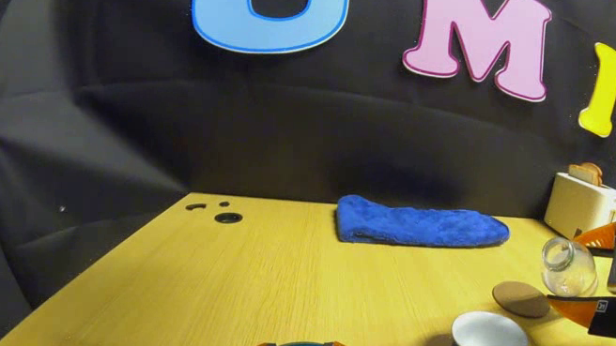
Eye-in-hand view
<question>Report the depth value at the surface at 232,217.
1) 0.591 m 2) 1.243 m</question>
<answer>1) 0.591 m</answer>
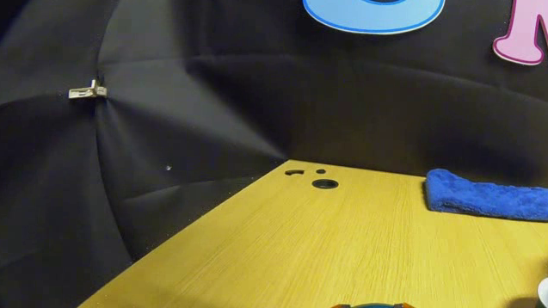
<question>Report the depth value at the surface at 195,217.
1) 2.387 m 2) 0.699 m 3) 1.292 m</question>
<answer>2) 0.699 m</answer>
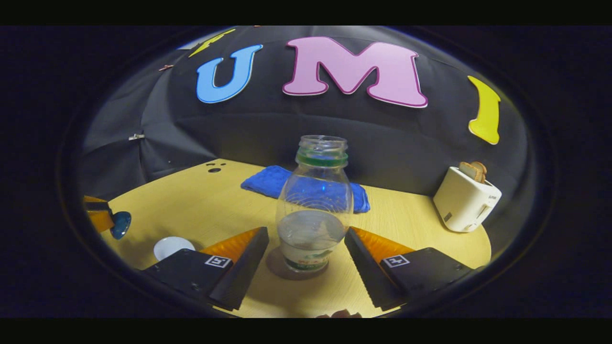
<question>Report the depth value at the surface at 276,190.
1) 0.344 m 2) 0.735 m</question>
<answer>1) 0.344 m</answer>
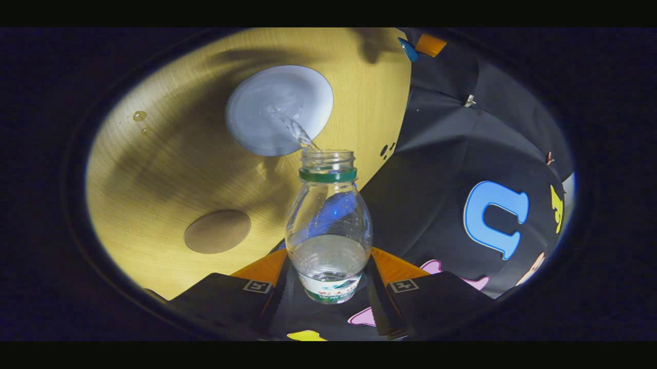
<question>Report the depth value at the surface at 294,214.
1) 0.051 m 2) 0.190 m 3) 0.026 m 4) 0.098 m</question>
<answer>4) 0.098 m</answer>
